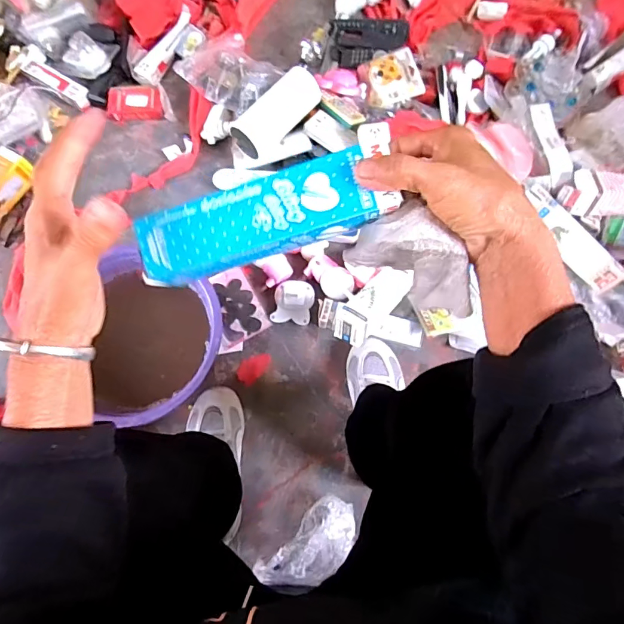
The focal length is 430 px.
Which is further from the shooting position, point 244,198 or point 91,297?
point 244,198

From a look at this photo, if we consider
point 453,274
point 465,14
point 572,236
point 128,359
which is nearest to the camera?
point 453,274

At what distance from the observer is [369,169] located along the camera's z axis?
0.885 ft

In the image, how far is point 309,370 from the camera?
778 millimetres

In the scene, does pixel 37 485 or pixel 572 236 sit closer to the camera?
pixel 37 485

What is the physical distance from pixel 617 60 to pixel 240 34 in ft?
2.602

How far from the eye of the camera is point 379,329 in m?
0.761

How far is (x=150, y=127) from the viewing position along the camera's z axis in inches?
35.80

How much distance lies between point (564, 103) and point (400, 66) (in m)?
0.332

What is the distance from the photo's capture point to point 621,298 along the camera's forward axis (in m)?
0.770

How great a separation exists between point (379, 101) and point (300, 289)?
0.428 meters

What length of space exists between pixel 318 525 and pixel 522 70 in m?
0.973

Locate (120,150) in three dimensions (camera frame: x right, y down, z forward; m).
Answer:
(-0.403, -0.340, 0.907)

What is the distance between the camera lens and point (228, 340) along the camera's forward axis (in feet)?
2.588

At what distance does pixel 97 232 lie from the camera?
0.232 m

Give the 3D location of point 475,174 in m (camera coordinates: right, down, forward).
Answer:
(0.098, -0.083, 0.260)

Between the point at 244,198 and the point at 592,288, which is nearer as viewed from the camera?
the point at 244,198

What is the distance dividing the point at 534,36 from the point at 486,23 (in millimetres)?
107

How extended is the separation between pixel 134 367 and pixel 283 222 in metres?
0.637

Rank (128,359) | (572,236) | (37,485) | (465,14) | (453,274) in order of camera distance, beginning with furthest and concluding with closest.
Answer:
(465,14), (128,359), (572,236), (453,274), (37,485)

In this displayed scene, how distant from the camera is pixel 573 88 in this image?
845mm

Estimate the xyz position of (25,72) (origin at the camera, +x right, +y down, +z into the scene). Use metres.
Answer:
(-0.605, -0.505, 0.909)

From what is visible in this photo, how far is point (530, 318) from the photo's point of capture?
0.881ft
